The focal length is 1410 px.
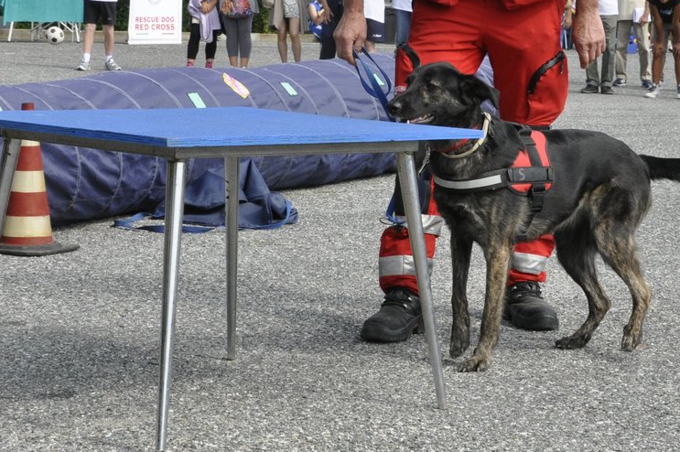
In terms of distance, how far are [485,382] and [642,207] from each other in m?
0.91

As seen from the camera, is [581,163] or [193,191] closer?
[581,163]

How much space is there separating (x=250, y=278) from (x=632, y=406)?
7.57 ft

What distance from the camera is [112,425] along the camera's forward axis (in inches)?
160

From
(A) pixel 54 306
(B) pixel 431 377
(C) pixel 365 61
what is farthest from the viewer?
(C) pixel 365 61

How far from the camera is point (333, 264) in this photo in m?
6.60

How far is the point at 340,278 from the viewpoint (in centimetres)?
629

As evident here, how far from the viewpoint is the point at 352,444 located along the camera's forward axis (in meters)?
3.94

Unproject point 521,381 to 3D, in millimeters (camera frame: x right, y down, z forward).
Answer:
(588, 501, 4615)

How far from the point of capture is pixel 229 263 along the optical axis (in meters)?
4.82

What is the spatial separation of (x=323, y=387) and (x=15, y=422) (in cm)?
97

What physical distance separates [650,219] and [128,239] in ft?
9.91

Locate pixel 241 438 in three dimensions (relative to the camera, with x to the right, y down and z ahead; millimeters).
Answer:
(-274, 588, 3974)

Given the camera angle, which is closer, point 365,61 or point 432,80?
point 432,80

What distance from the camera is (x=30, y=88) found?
7.36 meters

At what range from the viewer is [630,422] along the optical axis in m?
4.17

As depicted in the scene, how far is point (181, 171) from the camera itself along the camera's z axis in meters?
3.57

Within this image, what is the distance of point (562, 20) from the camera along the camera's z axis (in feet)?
17.0

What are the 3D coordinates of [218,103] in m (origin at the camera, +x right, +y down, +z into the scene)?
(-0.70, -0.70, 8.07)

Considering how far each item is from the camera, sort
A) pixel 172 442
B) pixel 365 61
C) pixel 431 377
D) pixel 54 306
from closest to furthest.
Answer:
pixel 172 442 < pixel 431 377 < pixel 54 306 < pixel 365 61

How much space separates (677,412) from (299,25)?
1268cm

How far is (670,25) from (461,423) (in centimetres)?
1395

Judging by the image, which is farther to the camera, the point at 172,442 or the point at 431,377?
the point at 431,377
